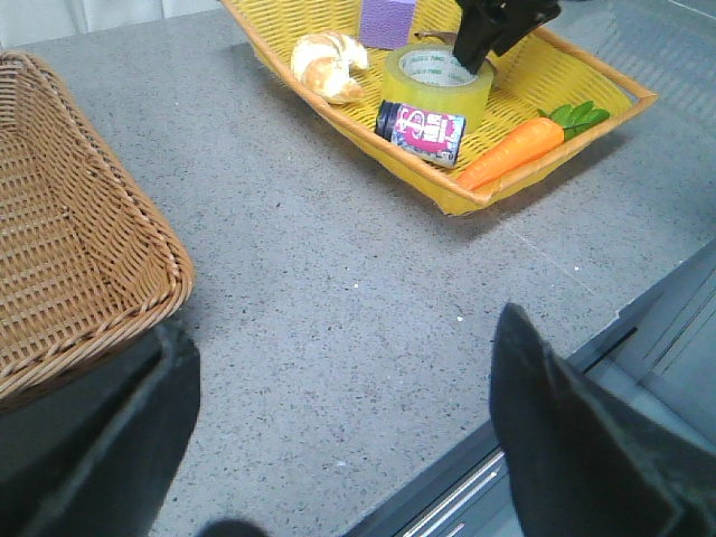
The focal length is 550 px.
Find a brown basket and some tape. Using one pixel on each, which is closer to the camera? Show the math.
Brown basket: at (95, 267), depth ≈ 38.6 cm
Tape: at (455, 92), depth ≈ 51.9 cm
Depths: 38.6 < 51.9
Closer to the camera: brown basket
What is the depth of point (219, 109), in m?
0.57
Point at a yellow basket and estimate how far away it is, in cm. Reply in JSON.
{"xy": [545, 73], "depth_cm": 60.7}
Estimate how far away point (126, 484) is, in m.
0.08
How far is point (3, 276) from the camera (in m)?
0.38
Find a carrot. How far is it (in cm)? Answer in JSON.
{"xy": [538, 134], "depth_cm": 50.3}
